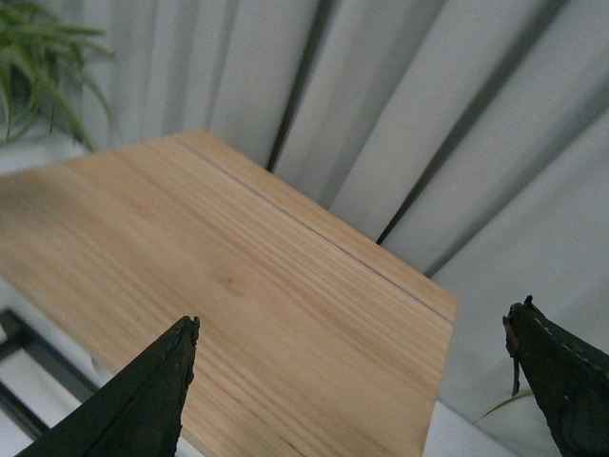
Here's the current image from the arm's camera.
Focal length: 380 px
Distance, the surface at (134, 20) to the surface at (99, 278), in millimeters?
Roughly 393mm
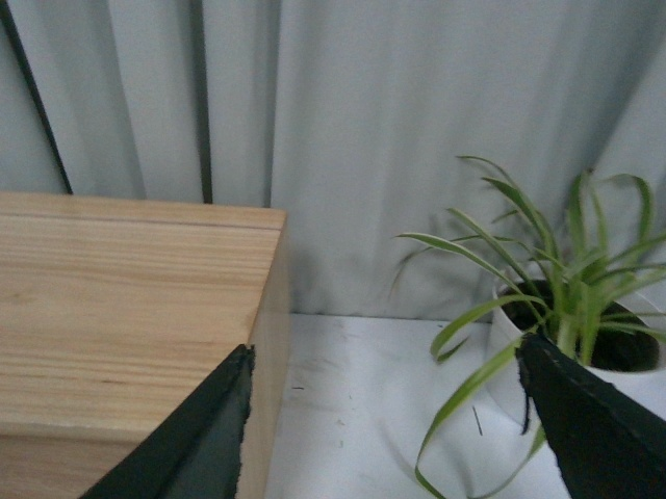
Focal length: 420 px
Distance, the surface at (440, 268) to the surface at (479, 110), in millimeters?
Roughly 200mm
